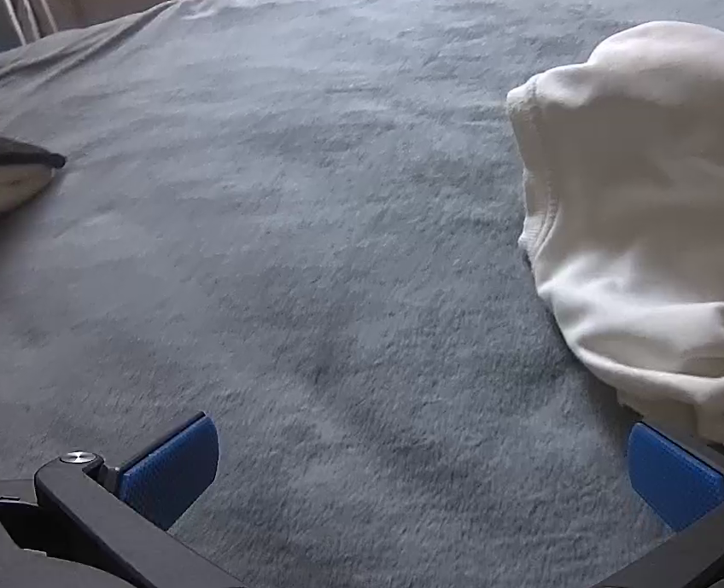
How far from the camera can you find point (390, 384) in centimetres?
27.7

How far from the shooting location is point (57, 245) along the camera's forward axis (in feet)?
1.32

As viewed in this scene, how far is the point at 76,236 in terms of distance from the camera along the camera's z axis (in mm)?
405

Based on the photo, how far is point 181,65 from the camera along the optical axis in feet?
1.94

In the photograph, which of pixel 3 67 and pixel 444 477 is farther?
pixel 3 67

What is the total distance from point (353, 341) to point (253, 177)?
0.546 ft

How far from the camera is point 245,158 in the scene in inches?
16.98

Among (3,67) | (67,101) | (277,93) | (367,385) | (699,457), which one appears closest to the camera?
(699,457)

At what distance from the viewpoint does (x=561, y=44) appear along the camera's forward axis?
19.52 inches

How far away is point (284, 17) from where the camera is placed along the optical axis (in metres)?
0.64

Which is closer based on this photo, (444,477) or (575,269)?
(444,477)

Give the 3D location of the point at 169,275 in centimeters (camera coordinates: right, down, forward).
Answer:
(-11.2, -1.0, 35.7)

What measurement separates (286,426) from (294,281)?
8.9cm

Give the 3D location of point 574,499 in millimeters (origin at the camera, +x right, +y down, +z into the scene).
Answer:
(79, 79, 222)

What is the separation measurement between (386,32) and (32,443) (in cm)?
46.4

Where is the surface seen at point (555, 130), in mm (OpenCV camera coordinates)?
(97, -83, 304)

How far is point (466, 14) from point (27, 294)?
463 millimetres

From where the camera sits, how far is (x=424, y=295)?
314 mm

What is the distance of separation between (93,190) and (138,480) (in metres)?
0.39

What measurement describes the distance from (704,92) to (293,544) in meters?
0.26

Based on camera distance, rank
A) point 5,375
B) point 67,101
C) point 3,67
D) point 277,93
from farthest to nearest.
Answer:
1. point 3,67
2. point 67,101
3. point 277,93
4. point 5,375

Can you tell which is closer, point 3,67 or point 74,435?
point 74,435

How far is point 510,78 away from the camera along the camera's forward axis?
46.2 centimetres
